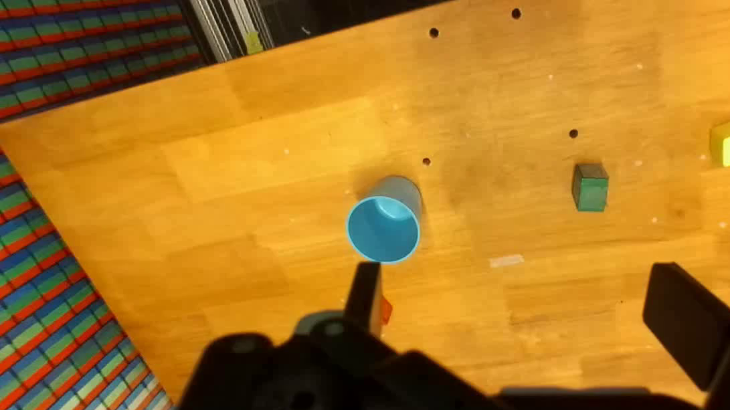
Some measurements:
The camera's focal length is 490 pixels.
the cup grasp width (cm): 9.9
